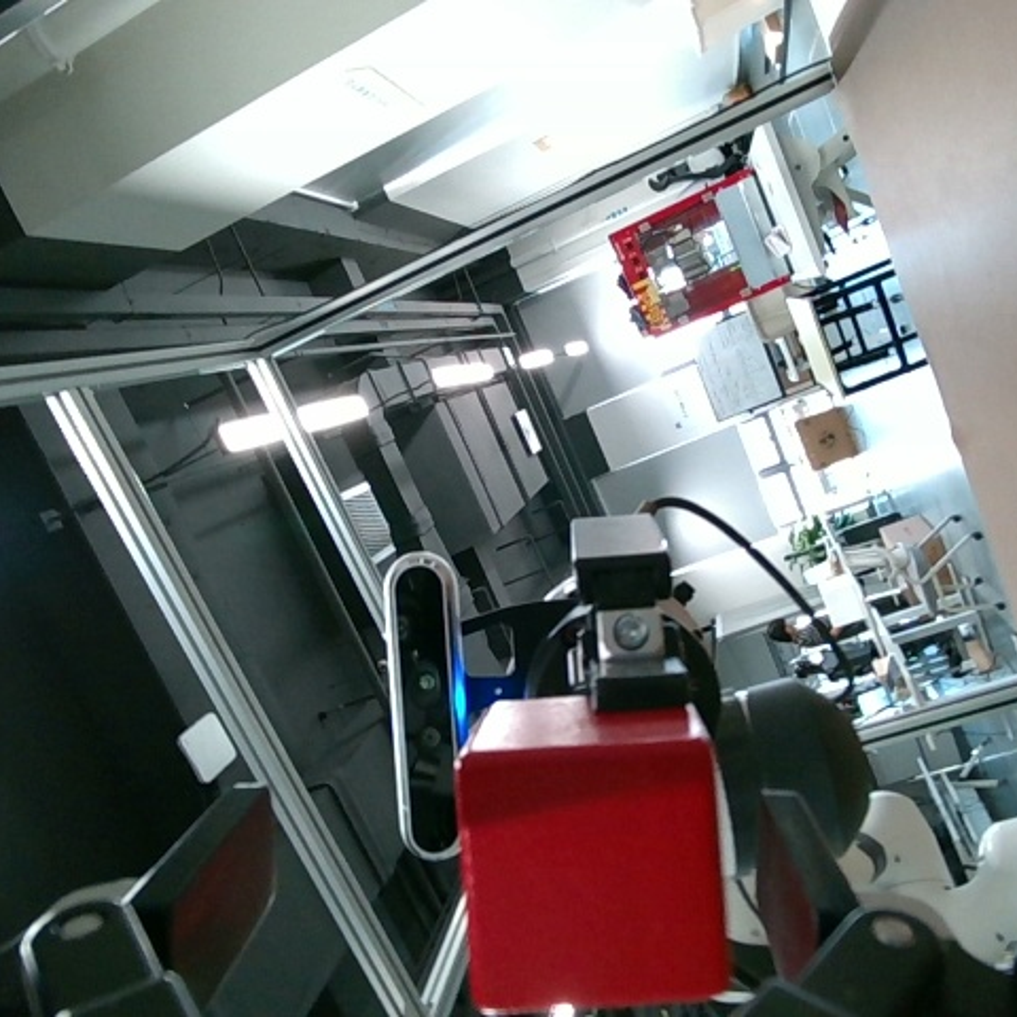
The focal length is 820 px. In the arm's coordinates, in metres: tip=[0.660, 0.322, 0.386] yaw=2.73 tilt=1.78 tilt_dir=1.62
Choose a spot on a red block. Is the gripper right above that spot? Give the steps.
Red block: pixel (587, 810)
Going straight down, the gripper lands at: (523, 810)
Error right in the picture ≈ 0.007 m
Error up in the picture ≈ 0.000 m
Picture right, in the arm's axes = (cos(yaw), sin(yaw)) = (cos(2.73), sin(2.73)) = (-0.916, 0.400)
Picture up, in the arm's axes = (-sin(yaw), cos(yaw)) = (-0.400, -0.916)
Move = error right * picture right + error up * picture up = 0.007 * (-0.916, 0.400) + 0.000 * (-0.400, -0.916) = (-0.006, 0.003) m
New position = tip + move = (0.660, 0.322) + (-0.006, 0.003) = (0.654, 0.325) m
Length of the move = sqrt((-0.006)^2 + 0.003^2) = 0.007 m
Lined up (within 0.02 m)? 0.007 < 0.02, so yes
